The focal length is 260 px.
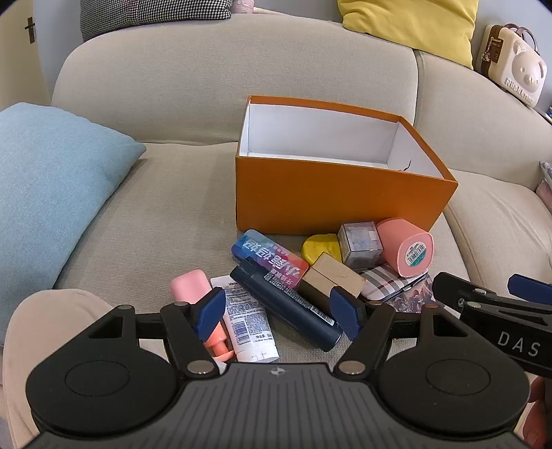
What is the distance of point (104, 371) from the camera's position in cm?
4.9

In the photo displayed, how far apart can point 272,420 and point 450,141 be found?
0.82 m

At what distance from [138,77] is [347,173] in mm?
484

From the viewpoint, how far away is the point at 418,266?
0.924ft

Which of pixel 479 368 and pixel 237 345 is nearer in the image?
pixel 479 368

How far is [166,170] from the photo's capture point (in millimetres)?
430

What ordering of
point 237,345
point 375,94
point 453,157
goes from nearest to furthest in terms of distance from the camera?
point 237,345, point 375,94, point 453,157

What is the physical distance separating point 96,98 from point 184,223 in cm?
40.6

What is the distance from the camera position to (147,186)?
0.40 meters

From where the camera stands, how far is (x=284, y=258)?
0.29 meters

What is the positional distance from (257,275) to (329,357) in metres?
0.12

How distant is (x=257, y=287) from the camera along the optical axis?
0.26m

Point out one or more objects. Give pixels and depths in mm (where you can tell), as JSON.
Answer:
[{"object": "light blue cushion", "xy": [51, 186]}, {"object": "white tube", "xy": [248, 324], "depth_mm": 252}, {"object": "dark blue bottle", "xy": [293, 307], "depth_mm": 245}, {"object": "clear cube", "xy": [360, 245]}, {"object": "colourful pack", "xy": [265, 256], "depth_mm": 288}, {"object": "open orange box", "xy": [331, 196], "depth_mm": 311}]

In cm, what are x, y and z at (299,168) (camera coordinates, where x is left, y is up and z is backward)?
(-2.3, 7.2, -28.0)

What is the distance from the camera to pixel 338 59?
0.46m

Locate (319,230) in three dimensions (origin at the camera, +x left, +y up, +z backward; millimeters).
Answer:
(-56, 5, -353)

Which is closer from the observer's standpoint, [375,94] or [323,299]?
[323,299]

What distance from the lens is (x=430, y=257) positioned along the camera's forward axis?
11.09 inches
